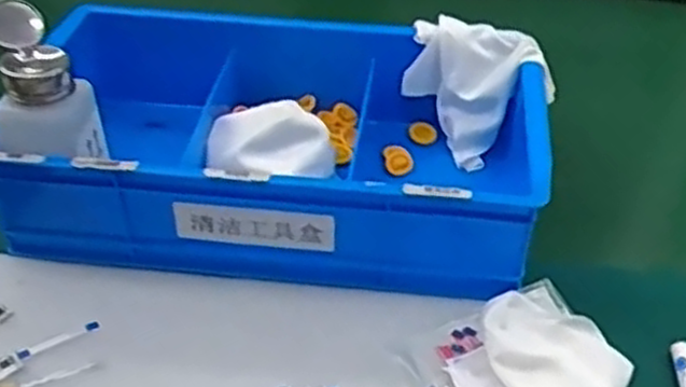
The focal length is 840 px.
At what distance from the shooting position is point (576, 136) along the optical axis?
0.937 metres

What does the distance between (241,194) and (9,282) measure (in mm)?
178

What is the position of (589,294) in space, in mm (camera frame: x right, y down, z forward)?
(156, 64, 525)

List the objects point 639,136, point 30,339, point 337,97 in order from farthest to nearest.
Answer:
point 639,136 → point 337,97 → point 30,339

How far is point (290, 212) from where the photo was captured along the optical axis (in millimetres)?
519

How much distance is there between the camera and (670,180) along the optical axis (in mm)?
953

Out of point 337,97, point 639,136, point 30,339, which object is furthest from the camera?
point 639,136

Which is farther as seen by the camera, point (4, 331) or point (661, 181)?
point (661, 181)

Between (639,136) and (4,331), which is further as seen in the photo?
(639,136)

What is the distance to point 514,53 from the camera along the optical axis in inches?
24.18

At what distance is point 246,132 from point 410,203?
158 millimetres

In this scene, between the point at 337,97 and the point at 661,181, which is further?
the point at 661,181

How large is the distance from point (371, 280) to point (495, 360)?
0.108 meters

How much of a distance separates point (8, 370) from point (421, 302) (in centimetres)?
25.7

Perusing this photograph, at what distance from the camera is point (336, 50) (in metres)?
0.659

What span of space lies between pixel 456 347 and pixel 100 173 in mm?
246

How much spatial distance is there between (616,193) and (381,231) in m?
0.541

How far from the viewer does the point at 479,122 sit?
2.083ft

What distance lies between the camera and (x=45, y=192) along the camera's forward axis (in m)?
0.549

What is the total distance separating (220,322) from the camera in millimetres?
537

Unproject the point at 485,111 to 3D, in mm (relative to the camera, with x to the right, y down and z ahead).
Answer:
(107, -62, 629)

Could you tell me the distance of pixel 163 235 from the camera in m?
0.557

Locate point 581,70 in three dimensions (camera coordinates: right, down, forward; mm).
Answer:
(257, -133, 901)
